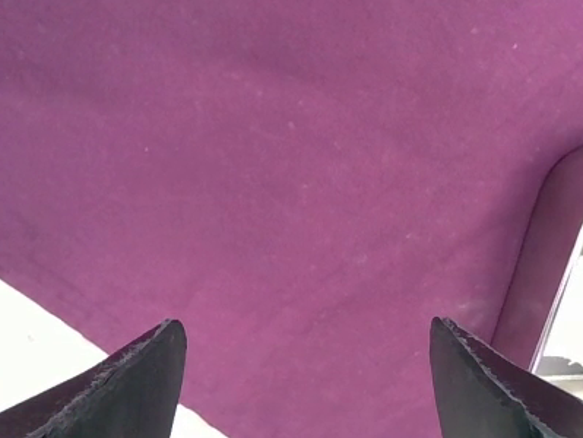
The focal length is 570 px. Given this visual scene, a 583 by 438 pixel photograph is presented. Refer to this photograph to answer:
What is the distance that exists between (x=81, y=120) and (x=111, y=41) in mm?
32

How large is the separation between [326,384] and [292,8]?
0.614ft

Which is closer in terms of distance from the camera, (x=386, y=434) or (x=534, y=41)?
(x=534, y=41)

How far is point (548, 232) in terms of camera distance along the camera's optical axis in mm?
244

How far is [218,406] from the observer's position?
0.969 ft

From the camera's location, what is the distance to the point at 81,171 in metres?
0.23

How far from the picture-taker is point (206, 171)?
0.23m

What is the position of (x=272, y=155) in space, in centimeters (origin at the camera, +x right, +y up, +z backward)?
(-0.7, 2.6, -23.5)

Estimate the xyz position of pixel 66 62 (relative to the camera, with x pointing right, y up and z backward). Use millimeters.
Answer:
(-80, 56, -210)

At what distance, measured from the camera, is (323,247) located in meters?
0.26

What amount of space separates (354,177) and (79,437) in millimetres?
175

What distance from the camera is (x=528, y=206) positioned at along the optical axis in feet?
0.85

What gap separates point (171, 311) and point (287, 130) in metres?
0.10

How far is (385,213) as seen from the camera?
0.25 meters

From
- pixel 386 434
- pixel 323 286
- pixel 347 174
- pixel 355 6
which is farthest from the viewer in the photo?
pixel 386 434

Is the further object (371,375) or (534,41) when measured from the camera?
(371,375)

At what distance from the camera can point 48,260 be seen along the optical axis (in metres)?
0.25

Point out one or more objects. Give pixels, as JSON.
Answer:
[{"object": "tray", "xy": [564, 301]}]
